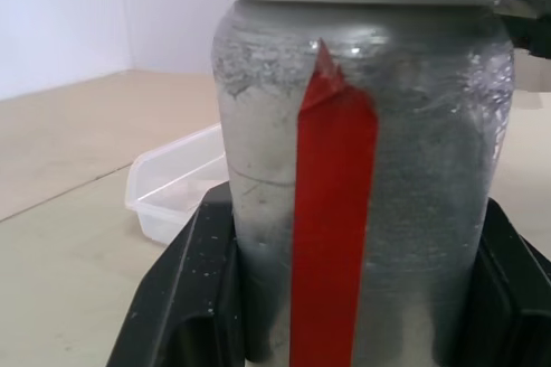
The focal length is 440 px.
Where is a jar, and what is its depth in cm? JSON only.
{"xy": [355, 218], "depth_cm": 5.7}
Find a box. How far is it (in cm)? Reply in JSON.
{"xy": [179, 184], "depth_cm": 27.9}
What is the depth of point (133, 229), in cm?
25.9
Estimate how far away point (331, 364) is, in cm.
6.6
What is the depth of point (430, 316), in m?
0.064
